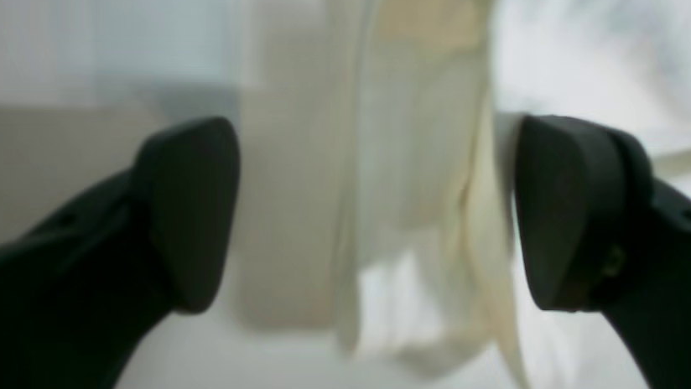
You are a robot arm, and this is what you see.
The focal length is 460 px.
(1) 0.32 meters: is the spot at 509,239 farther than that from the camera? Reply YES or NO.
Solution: NO
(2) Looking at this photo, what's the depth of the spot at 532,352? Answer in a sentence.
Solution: The distance from the camera to the spot at 532,352 comes out to 0.170 meters.
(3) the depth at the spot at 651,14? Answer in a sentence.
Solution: The spot at 651,14 is at a depth of 0.154 meters.
